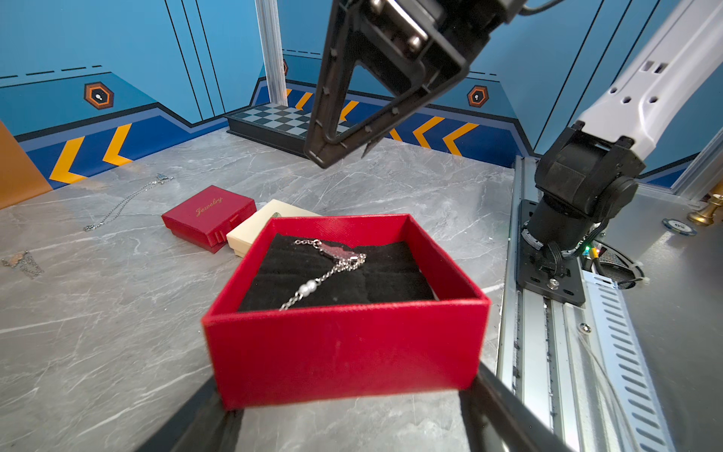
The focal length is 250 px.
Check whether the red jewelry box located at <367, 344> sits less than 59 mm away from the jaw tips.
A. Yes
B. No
A. Yes
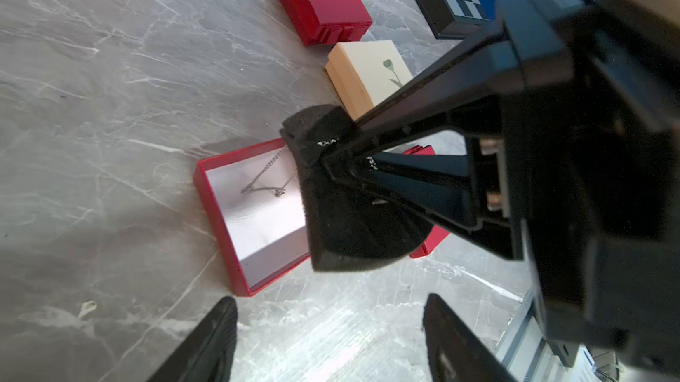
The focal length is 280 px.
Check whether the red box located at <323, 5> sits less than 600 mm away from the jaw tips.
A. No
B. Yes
B. Yes
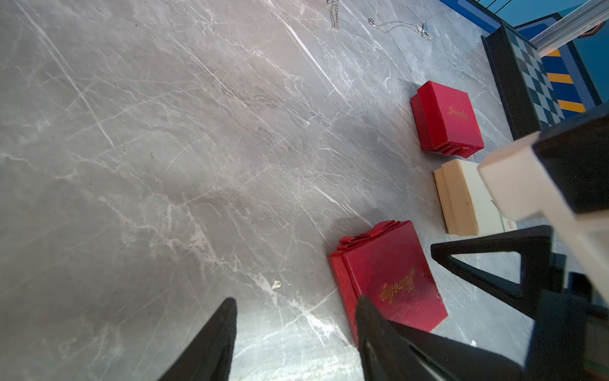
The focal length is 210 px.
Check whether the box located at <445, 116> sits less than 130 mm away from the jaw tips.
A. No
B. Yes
A. No
